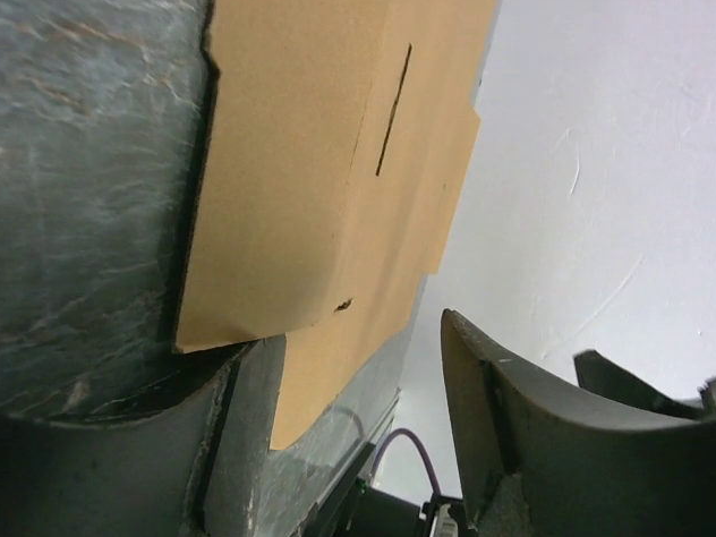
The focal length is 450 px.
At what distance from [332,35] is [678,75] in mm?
690

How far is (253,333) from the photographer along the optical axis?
125 mm

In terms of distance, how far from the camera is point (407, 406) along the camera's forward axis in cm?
66.6

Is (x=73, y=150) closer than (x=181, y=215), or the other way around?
(x=73, y=150)

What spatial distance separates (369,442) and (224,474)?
0.433m

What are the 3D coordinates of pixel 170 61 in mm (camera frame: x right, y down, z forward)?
(-33, -37, 78)

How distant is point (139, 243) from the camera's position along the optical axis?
0.083 metres

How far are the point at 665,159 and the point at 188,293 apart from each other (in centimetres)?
70.1

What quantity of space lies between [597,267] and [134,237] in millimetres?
646

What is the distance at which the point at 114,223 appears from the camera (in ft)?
0.249

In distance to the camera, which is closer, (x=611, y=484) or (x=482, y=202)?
(x=611, y=484)

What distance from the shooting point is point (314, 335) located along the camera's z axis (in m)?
0.192

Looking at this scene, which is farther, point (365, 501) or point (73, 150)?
point (365, 501)

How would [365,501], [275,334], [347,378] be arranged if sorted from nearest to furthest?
[275,334] < [347,378] < [365,501]

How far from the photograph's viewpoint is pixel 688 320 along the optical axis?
0.578 meters

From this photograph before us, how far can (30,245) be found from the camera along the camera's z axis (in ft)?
0.205

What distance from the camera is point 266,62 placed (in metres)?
0.100

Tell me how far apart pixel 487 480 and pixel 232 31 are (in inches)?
4.09

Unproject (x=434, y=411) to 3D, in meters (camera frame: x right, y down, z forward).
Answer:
(0.113, 0.212, 0.653)

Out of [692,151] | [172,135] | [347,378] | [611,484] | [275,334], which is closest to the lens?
[611,484]

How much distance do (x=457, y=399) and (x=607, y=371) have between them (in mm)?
182

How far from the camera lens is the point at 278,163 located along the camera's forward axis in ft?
0.377

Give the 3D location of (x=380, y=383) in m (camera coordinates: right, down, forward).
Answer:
(0.023, 0.117, 0.452)
